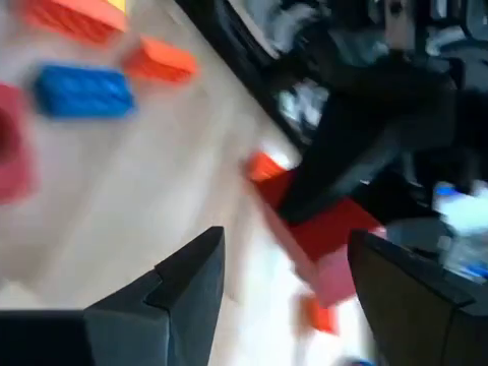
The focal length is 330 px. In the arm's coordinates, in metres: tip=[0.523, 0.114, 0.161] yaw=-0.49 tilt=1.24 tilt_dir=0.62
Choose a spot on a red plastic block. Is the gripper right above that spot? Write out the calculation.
Red plastic block: at (89, 20)
Spot straight below the gripper: (57, 320)
Offset right in the picture ~ -0.066 m (as if seen from straight overhead; perspective puts the point's pixel right of the landing spot)
Offset up in the picture ~ 0.197 m
Picture right, in the arm's axes = (cos(yaw), sin(yaw)) = (cos(-0.49), sin(-0.49)) = (0.882, -0.471)
Picture up, in the arm's axes = (-sin(yaw), cos(yaw)) = (0.471, 0.882)
Move = offset right * picture right + offset up * picture up = -0.066 * (0.882, -0.471) + 0.197 * (0.471, 0.882) = (0.035, 0.205) m
New position = tip + move = (0.523, 0.114) + (0.035, 0.205) = (0.558, 0.319) m
Length of the move = sqrt(0.035**2 + 0.205**2) = 0.208 m
Lined up (within 0.02 m)? 0.208 >= 0.02, so no
